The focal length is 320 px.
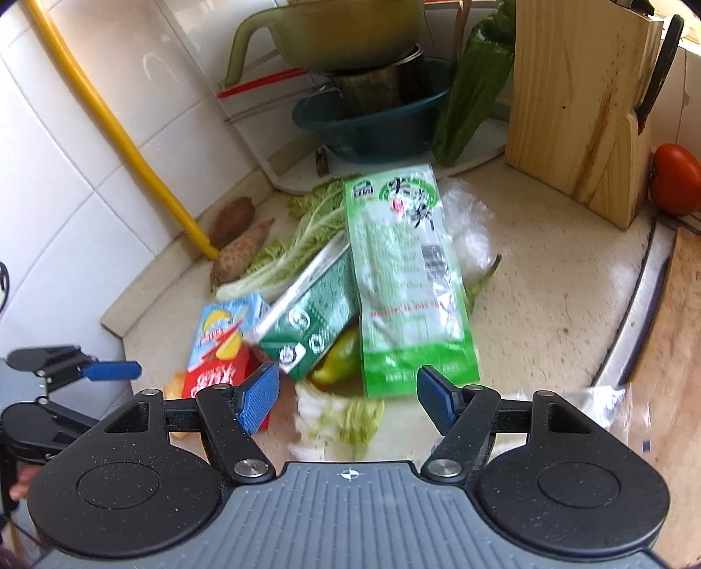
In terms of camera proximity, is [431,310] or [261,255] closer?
[431,310]

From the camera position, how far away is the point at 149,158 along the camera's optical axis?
12.36 inches

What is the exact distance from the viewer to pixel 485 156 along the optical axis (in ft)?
1.037

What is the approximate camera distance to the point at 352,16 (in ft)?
0.716

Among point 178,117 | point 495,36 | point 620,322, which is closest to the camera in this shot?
point 620,322

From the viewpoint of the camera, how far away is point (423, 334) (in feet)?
0.628

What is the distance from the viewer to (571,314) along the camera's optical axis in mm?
199

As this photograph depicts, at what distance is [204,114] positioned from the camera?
33.1 cm

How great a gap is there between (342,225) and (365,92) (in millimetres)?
167

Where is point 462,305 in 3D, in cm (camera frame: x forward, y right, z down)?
(19.6, 7.0, 0.6)

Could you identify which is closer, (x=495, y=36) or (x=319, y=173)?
(x=495, y=36)

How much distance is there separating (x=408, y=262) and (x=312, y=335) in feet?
0.249

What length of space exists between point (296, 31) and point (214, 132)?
171mm

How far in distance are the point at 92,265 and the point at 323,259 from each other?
320 millimetres

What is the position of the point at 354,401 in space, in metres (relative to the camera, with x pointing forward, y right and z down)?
(0.198, 0.003, 0.066)

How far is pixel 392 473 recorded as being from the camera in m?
0.055

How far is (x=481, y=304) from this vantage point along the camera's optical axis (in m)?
0.233

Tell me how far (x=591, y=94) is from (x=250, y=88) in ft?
1.100

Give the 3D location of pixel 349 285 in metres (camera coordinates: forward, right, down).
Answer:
(0.222, 0.000, -0.006)

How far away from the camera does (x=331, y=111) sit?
1.227 ft

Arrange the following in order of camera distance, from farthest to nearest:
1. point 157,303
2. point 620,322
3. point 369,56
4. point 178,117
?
point 157,303
point 178,117
point 369,56
point 620,322

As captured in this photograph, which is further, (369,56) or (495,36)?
(369,56)

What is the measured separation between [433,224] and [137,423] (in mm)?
203
